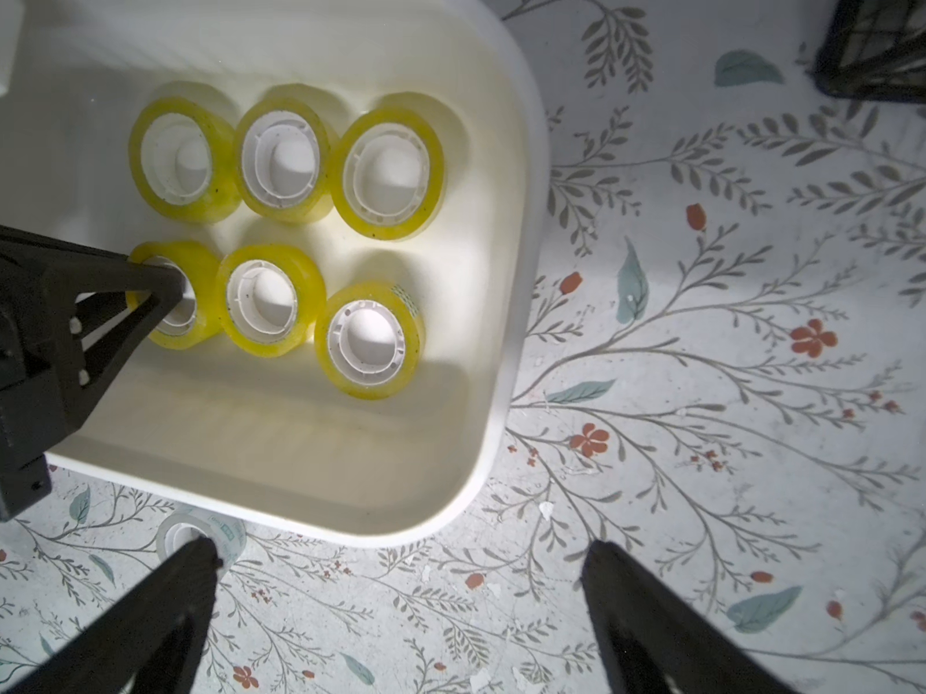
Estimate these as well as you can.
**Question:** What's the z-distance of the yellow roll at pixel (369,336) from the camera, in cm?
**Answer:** About 18.9 centimeters.

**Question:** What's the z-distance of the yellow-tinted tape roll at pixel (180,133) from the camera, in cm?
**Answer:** About 18.2 centimeters.

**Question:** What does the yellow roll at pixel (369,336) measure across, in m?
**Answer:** About 0.049 meters.

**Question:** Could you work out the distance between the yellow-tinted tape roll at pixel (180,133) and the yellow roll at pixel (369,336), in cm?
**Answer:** About 12.5 centimeters.

